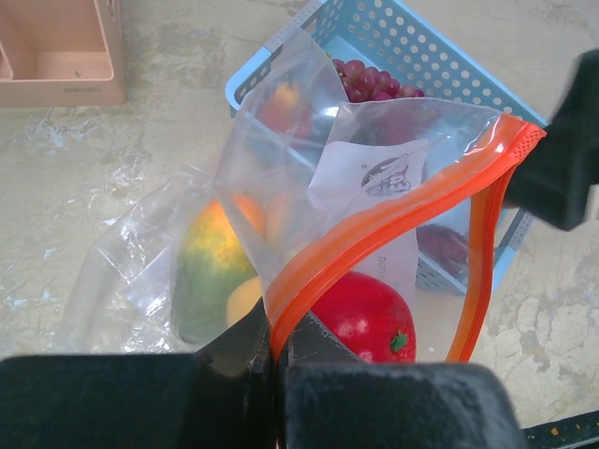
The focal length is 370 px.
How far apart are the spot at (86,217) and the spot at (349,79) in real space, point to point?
about 29.4cm
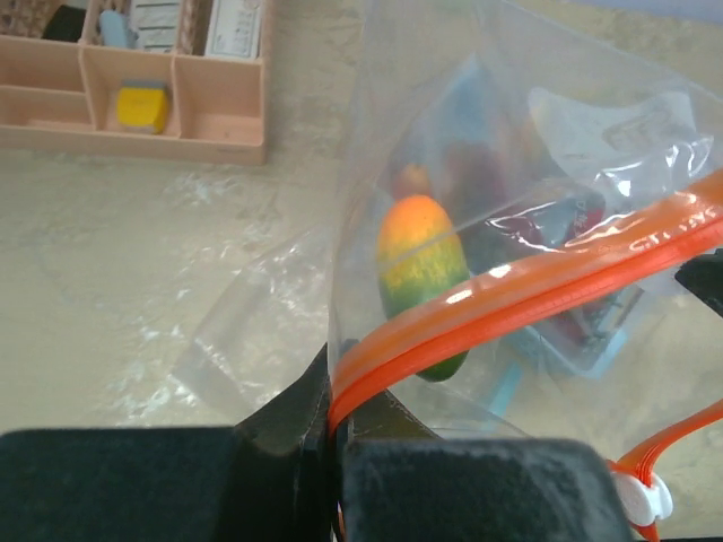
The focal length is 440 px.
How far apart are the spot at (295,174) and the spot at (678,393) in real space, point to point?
about 50.2cm
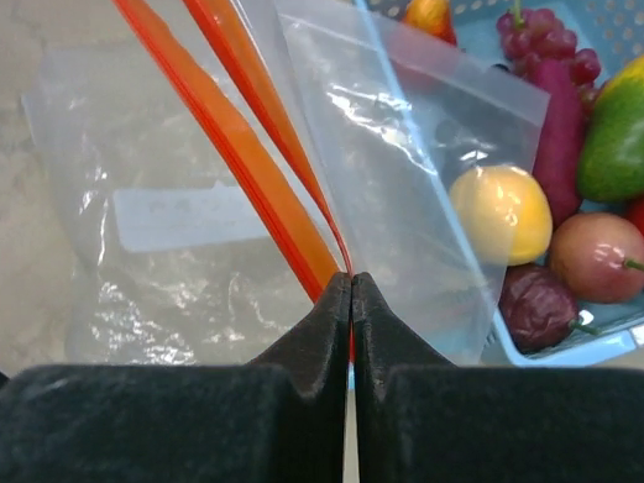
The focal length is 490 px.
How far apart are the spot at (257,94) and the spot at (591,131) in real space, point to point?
about 24.8cm
